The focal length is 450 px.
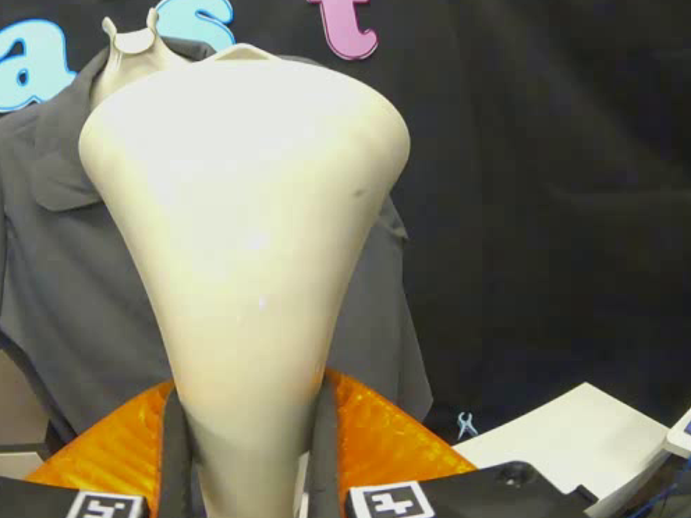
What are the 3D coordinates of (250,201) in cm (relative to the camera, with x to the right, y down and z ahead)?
(-2.3, -1.6, 10.7)

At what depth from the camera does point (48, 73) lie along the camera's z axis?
2.627 ft

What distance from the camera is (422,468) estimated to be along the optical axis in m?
0.093

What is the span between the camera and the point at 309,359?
0.399ft

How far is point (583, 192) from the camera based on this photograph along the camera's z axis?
1.227 m

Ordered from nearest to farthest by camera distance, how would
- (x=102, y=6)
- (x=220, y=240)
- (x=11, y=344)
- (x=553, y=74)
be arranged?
(x=220, y=240)
(x=11, y=344)
(x=102, y=6)
(x=553, y=74)

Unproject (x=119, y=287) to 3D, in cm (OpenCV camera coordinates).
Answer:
(-21.4, 3.9, 39.5)

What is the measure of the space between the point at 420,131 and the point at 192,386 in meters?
1.383

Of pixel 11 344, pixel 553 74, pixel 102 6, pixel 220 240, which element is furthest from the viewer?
pixel 553 74

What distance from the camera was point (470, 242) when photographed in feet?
5.100

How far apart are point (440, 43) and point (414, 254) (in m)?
0.816

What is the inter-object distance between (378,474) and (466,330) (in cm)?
164.8

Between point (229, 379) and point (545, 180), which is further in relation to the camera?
point (545, 180)

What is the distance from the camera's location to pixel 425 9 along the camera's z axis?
129.1 centimetres

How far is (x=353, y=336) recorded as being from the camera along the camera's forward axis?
490 mm

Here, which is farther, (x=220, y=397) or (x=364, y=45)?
(x=364, y=45)

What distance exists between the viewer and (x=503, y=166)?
4.639 feet

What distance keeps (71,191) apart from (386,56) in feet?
3.901

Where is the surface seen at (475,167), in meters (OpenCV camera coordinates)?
(0.465, -0.341, 1.498)

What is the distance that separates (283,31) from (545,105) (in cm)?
83.8

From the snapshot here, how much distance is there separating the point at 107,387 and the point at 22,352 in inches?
4.02

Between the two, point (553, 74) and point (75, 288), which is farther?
point (553, 74)

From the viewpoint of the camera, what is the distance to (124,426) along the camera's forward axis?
103 millimetres
